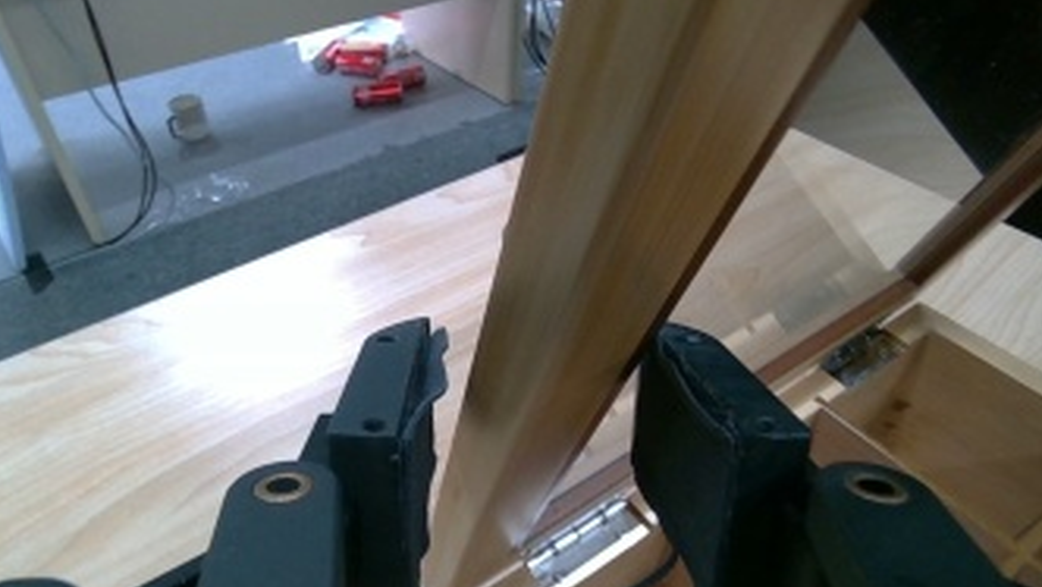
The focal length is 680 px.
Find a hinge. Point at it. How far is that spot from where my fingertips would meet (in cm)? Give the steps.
Where the fingertips would meet: pixel (535, 384), depth ≈ 11.4 cm
Hinge: pixel (601, 535), depth ≈ 20.3 cm
Ahead = object depth − fingertip depth = 20.3 − 11.4 = 8.9 cm
Right of the fingertips ≈ 2.7 cm
Down from the fingertips ≈ 5.1 cm
Total distance = √(ahead² + right² + down²) = √(8.9² + 2.7² + 5.1²) = 10.6 cm
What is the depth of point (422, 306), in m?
0.39
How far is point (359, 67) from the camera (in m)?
2.16
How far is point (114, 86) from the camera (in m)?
1.35
